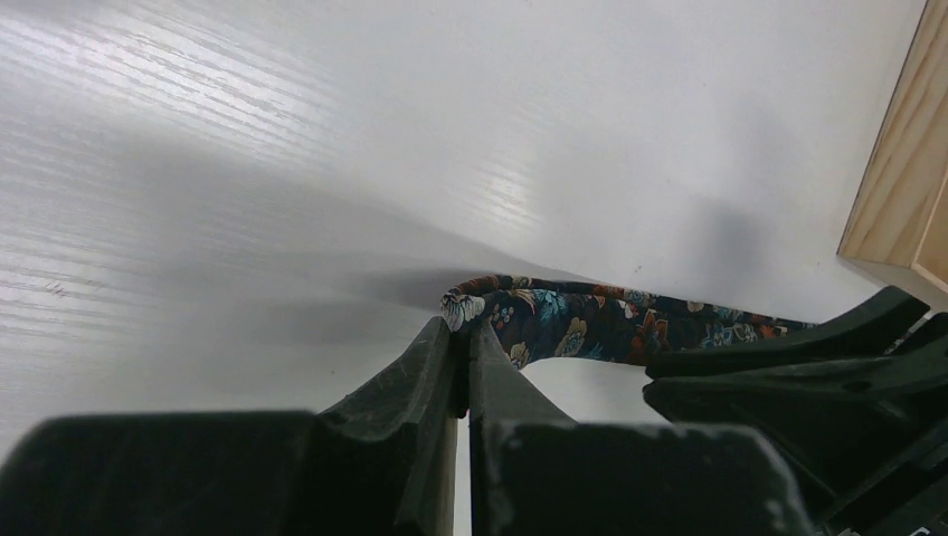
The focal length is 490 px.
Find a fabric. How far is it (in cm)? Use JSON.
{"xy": [558, 318], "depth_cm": 19.7}
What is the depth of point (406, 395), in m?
0.09
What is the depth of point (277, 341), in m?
0.17
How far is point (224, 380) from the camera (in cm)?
16.2
